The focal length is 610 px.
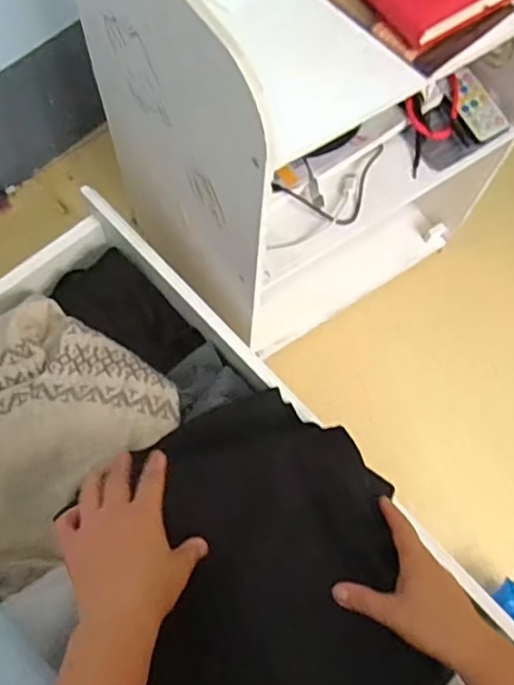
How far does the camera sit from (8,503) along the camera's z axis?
569 millimetres

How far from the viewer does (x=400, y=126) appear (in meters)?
0.647

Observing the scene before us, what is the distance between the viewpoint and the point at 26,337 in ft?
2.049

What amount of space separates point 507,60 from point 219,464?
0.489 m

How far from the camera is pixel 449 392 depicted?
83.4 centimetres

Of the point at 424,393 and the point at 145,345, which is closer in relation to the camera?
the point at 145,345

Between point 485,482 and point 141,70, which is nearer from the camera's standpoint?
point 141,70

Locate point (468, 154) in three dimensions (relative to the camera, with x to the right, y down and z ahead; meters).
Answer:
(0.214, -0.189, 0.645)

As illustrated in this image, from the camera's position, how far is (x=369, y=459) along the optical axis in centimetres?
78.9

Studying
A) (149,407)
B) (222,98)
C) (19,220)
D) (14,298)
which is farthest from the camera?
(19,220)

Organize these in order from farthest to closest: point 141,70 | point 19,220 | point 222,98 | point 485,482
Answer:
1. point 19,220
2. point 485,482
3. point 141,70
4. point 222,98

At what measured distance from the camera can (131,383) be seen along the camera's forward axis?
0.618 meters

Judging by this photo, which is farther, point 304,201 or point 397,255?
point 397,255

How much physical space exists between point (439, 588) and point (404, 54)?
1.284ft

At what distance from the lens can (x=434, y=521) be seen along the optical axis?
760 mm

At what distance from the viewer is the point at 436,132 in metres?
0.644

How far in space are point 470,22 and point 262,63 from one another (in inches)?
5.92

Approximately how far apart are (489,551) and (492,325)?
0.316 metres

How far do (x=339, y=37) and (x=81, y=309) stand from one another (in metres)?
0.408

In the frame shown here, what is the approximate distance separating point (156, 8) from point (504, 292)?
0.666 metres

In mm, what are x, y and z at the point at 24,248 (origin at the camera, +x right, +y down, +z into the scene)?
(-335, -133, 874)

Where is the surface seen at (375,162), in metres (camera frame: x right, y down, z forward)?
(0.120, -0.182, 0.641)

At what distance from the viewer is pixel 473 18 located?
462mm
